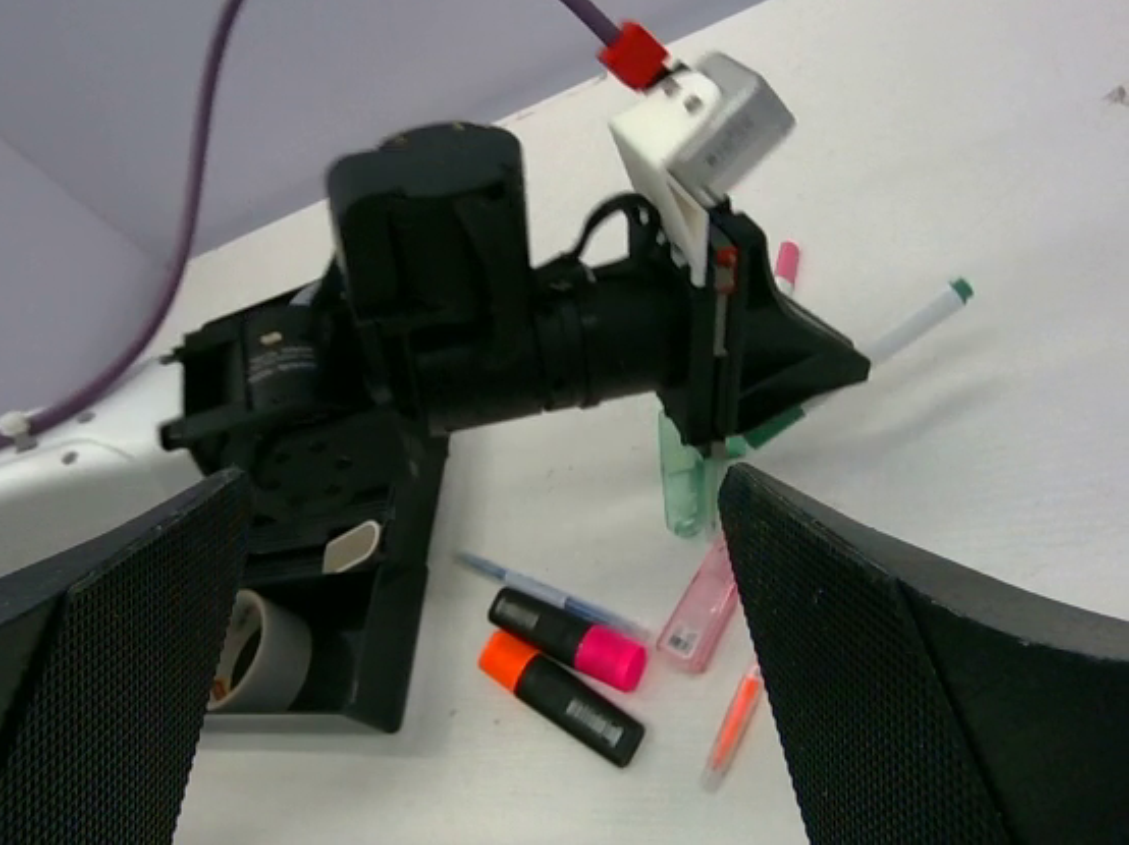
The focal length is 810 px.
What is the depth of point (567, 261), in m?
0.322
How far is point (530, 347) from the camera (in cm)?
31.1
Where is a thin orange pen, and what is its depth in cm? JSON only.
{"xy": [732, 725], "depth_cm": 38.0}
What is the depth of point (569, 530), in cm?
49.9
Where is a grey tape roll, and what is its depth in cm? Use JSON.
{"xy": [263, 652], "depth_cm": 52.4}
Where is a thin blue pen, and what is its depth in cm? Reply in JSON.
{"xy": [518, 583], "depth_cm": 49.2}
